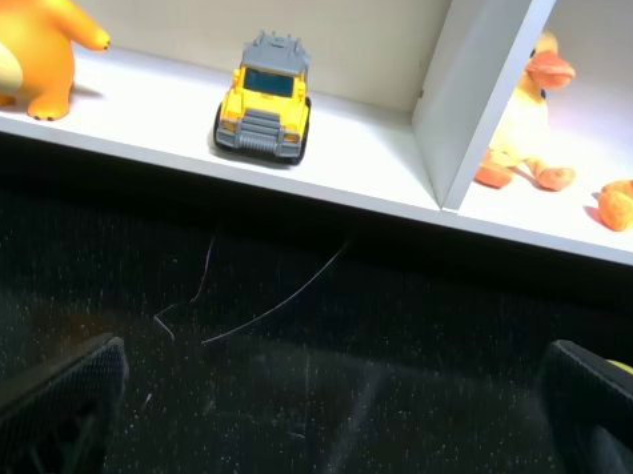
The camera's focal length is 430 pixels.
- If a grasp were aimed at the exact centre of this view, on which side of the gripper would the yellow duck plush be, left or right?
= right
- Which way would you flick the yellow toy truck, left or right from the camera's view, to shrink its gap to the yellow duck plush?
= right
